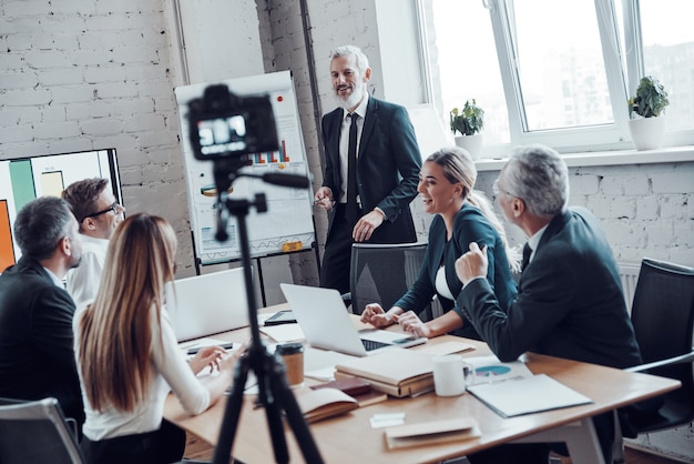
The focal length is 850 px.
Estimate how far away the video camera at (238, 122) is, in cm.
145.2
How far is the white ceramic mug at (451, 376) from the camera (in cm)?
191.7
